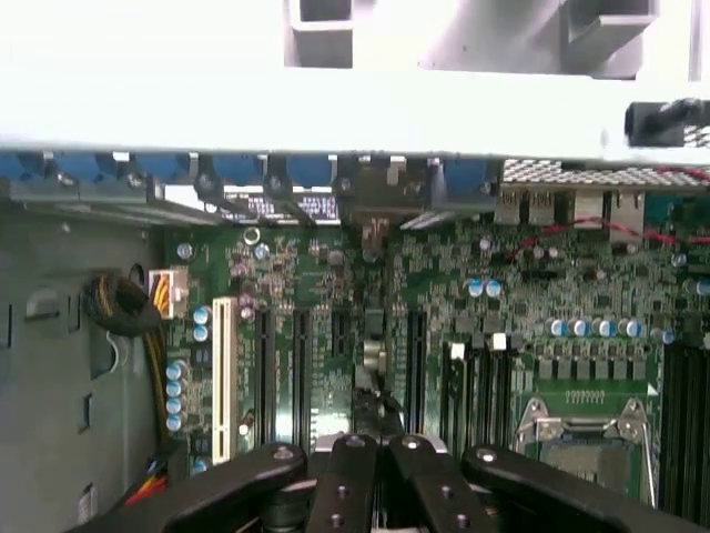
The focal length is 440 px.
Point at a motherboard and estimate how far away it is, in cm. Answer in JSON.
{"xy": [530, 332], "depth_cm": 23.9}
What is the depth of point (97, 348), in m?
0.186
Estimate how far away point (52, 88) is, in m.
0.083
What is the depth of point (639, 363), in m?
0.236
